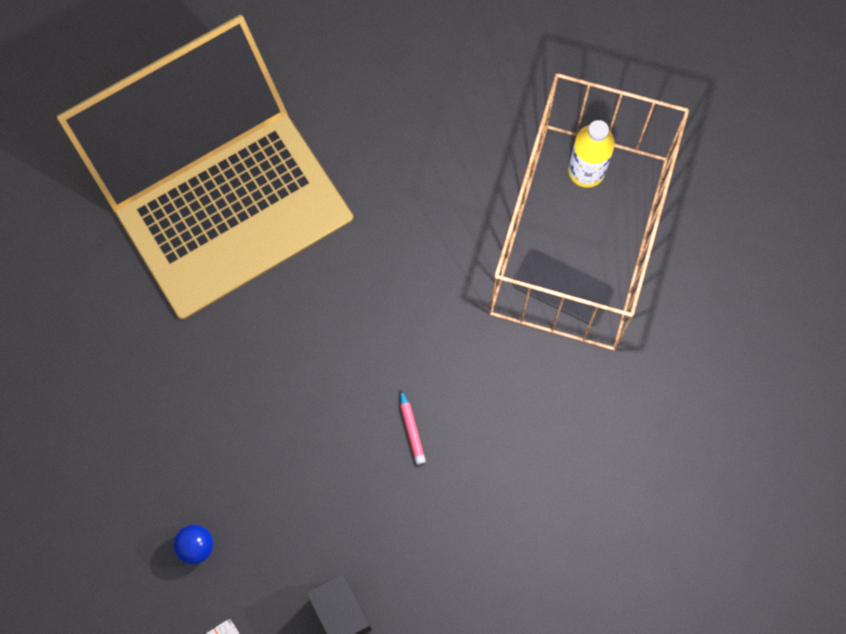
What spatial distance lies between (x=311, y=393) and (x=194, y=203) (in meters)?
0.37

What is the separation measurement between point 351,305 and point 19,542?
63.0 cm

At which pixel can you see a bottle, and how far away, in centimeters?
(591,154), 216.1 centimeters

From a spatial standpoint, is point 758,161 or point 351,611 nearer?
point 351,611

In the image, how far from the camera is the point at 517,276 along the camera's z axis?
7.306 feet

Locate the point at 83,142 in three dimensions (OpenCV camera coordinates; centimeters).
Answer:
(-53.1, -27.3, 215.9)

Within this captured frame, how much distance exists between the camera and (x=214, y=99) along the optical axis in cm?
222.4

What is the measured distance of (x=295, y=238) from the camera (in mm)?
2243

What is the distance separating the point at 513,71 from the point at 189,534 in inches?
36.82

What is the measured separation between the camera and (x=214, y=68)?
2193 millimetres

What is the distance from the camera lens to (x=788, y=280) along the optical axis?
223.2cm

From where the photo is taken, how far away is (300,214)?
2.25m

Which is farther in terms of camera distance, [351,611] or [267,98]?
[267,98]

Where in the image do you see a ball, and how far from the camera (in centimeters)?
(193, 544), 205.9 centimeters

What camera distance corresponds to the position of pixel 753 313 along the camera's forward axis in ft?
7.28

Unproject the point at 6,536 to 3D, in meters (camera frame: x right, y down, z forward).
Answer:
(-0.640, 0.338, 2.122)

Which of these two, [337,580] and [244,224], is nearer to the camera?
[337,580]

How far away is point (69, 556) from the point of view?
2.11 metres

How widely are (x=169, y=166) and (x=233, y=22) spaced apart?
26.3 centimetres
